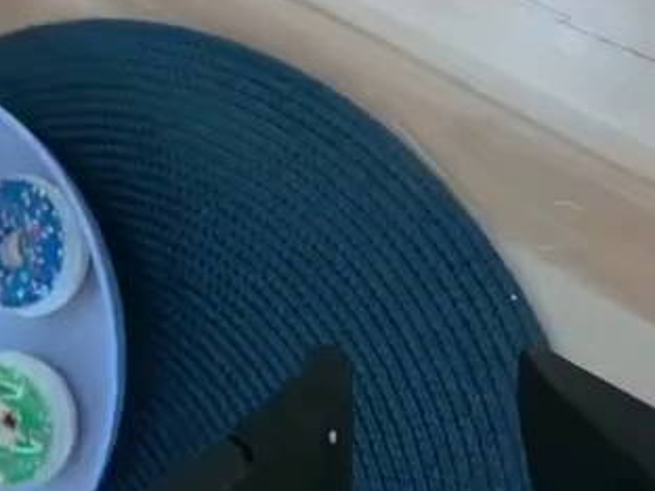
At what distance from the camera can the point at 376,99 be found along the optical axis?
0.215 metres

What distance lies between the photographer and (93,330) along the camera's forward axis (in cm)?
24.1

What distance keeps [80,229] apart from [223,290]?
0.052 m

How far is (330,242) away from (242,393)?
0.197 ft

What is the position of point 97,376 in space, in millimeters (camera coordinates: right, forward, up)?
(-79, 240, -46)

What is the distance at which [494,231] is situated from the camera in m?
0.203

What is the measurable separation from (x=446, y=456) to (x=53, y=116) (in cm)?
18.4

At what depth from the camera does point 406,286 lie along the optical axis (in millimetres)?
209

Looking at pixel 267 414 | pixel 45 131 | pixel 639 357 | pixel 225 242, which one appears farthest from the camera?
pixel 45 131

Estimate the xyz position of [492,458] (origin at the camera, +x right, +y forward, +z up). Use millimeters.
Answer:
(49, 200, -64)

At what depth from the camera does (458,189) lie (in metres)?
0.206

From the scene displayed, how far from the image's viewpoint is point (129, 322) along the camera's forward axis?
9.72 inches

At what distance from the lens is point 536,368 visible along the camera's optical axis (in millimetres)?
96

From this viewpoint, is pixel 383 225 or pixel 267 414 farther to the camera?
pixel 383 225

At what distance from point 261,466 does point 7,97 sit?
240mm

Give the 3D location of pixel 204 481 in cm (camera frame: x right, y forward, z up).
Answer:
(-1.1, 6.5, -2.2)

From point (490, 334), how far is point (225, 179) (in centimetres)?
10.1

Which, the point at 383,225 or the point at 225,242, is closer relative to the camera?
the point at 383,225

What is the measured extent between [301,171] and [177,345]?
0.247 ft

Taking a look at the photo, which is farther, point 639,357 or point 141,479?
point 141,479

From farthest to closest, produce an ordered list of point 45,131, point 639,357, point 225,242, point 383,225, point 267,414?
1. point 45,131
2. point 225,242
3. point 383,225
4. point 639,357
5. point 267,414

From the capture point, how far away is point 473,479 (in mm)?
202

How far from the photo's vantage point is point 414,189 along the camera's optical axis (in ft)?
0.682
